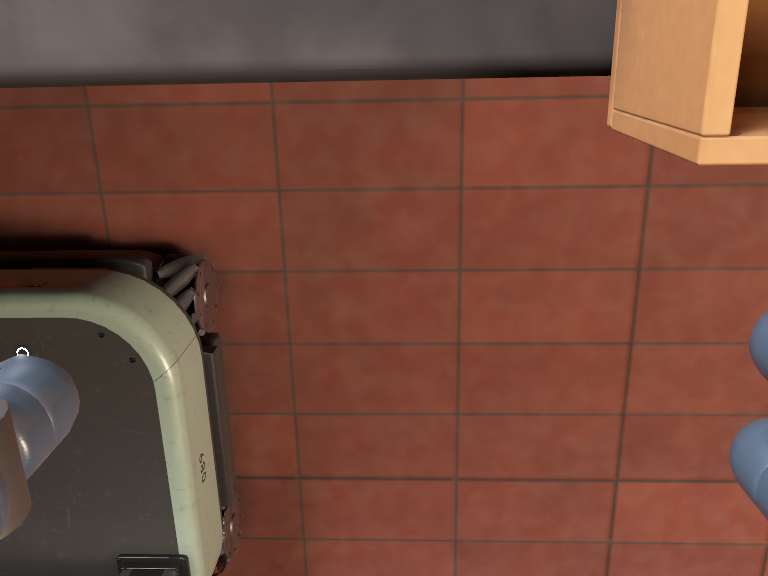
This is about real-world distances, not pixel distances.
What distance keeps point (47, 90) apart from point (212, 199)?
286 mm

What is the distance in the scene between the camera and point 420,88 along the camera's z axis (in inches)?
39.44

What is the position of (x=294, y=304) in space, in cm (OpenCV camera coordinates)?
(-14.6, 2.7, 112.2)

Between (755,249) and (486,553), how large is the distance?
2.298 feet

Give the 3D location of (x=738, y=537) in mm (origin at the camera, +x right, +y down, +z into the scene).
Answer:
(635, 447, 1232)

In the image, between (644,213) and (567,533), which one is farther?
(567,533)

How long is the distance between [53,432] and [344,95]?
0.94 metres

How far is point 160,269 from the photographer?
100.8 centimetres

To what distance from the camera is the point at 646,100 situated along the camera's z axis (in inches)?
9.15

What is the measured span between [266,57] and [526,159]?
0.80 metres

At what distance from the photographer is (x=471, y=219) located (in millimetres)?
1062

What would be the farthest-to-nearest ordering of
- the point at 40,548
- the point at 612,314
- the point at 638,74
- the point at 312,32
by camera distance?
the point at 612,314
the point at 40,548
the point at 312,32
the point at 638,74

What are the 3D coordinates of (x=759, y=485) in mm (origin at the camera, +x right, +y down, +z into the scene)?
(63, 33, 116)

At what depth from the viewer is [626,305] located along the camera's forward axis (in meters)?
1.10

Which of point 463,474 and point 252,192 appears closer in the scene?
point 252,192

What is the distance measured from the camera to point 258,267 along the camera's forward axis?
1.10 m

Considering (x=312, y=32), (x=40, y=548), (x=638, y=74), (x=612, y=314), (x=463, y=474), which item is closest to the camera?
(x=638, y=74)

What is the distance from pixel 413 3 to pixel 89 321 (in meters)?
0.72

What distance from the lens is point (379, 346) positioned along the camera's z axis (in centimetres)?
114.0

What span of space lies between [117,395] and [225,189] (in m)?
0.35

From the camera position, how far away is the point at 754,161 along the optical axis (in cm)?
19.0

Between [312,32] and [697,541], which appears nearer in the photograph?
[312,32]

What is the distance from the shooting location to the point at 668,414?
115.8 centimetres
